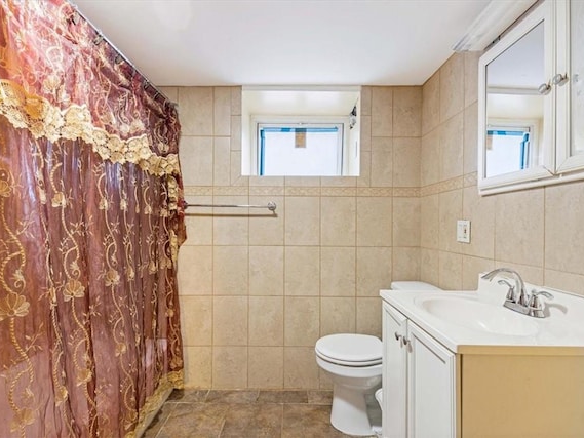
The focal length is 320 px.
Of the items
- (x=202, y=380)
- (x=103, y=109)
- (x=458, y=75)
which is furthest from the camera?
(x=202, y=380)

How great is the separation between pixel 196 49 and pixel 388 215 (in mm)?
1587

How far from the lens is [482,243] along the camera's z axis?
155 cm

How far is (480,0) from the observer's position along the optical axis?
1.39 metres

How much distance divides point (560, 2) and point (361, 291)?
173cm

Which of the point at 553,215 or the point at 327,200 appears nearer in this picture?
the point at 553,215

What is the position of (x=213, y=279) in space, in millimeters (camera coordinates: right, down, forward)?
(-548, 424, 2224)

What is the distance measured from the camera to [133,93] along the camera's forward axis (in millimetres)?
1597

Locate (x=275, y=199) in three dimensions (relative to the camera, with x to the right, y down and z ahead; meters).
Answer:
(-0.12, -0.14, 2.24)

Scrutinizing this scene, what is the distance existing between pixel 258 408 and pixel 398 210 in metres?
1.59

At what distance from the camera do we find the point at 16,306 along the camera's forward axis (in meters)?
0.89

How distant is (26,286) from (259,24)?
144 cm

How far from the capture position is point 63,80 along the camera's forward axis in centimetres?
109

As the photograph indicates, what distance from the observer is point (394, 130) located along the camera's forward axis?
2.25 m

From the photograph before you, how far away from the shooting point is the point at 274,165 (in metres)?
2.62

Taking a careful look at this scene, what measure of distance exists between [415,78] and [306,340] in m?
1.91

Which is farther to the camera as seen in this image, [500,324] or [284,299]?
[284,299]

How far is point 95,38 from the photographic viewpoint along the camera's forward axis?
4.10ft

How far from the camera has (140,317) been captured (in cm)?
168

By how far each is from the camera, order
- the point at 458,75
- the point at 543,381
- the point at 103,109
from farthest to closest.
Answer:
1. the point at 458,75
2. the point at 103,109
3. the point at 543,381

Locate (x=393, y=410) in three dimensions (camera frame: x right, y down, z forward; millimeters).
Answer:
(424, 804, 1351)

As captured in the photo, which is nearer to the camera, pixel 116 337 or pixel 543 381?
pixel 543 381

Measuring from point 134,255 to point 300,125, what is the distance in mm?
1646
